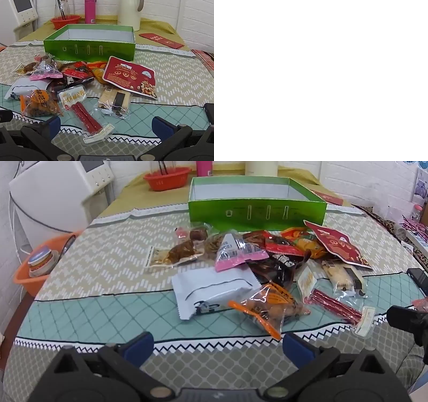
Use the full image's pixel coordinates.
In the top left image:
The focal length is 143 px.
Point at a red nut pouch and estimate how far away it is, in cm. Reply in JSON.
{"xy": [129, 76], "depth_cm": 30.6}
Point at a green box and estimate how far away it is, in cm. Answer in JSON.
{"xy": [89, 47], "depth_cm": 39.0}
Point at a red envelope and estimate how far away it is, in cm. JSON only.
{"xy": [161, 40], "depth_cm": 61.7}
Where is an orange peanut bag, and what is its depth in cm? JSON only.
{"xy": [40, 103], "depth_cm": 23.0}
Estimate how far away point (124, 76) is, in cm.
30.4
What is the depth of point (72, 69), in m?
0.331
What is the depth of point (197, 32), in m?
0.769
